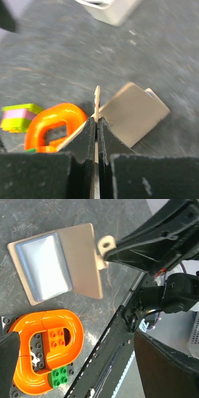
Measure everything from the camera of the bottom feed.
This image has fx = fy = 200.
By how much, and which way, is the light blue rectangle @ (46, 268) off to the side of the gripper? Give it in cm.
Looks like 5.0 cm left.

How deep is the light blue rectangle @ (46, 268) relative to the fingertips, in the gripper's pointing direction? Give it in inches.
Approximately 7.0 in.

